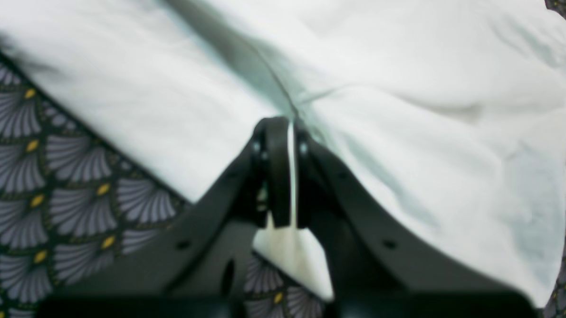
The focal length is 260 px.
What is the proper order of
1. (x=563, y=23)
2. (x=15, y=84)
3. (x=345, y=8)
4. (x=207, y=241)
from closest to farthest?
(x=207, y=241) → (x=15, y=84) → (x=345, y=8) → (x=563, y=23)

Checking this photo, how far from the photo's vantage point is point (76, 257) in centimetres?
12.8

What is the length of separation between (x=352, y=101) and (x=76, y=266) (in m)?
0.166

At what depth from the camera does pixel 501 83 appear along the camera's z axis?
0.710ft

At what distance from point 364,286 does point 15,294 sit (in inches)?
6.18

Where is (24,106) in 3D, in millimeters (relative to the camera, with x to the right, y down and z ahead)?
(-125, -26, 127)

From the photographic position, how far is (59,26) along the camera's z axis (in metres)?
0.126

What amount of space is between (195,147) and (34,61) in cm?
8.2

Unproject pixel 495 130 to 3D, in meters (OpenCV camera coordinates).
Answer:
(0.178, -0.024, 0.212)

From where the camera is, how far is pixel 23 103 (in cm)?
12.7

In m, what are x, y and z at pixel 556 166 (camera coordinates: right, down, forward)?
(0.238, 0.007, 0.218)

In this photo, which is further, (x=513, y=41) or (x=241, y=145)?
(x=513, y=41)

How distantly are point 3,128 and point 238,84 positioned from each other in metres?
0.114

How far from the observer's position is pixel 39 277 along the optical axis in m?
0.123

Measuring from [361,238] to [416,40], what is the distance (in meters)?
0.196

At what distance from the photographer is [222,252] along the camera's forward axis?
0.067 metres

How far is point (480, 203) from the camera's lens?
0.581ft

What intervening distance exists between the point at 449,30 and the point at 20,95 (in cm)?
28.6

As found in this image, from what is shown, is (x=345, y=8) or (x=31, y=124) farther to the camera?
(x=345, y=8)

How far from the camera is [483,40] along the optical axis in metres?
0.219

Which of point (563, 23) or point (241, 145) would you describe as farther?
point (563, 23)

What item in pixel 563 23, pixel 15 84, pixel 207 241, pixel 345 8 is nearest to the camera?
pixel 207 241

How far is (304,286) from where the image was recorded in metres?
0.159
